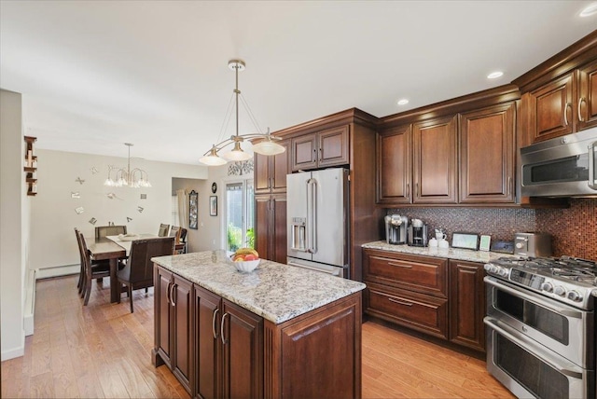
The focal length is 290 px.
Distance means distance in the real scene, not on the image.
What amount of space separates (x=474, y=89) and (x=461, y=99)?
0.51 feet

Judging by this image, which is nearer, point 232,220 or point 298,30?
point 298,30

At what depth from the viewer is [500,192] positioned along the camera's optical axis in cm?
270

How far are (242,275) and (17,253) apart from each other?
94.5 inches

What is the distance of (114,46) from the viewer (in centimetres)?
201

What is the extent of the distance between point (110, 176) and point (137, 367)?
187 inches

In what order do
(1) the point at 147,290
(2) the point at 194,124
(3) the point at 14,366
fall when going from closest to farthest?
(3) the point at 14,366
(2) the point at 194,124
(1) the point at 147,290

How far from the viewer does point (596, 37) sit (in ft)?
6.11

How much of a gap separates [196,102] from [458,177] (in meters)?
2.77

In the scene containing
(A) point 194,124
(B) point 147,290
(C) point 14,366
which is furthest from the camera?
(B) point 147,290

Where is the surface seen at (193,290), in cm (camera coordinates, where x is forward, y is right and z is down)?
(200, -72, 62)

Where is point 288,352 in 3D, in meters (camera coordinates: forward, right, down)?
(1.43, -0.05, 0.75)

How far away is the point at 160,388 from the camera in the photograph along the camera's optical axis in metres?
2.27

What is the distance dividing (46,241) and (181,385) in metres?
4.81

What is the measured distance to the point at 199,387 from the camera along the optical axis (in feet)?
6.53

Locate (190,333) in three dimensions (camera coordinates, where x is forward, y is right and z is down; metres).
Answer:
(2.04, -0.75, 0.94)

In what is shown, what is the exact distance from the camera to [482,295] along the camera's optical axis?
101 inches

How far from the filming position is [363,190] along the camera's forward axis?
336 centimetres

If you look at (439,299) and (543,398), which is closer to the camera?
(543,398)

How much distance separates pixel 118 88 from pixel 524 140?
143 inches

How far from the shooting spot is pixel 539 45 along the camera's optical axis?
2.01 meters

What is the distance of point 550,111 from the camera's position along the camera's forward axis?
2.27m

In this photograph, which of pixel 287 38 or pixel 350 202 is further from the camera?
pixel 350 202
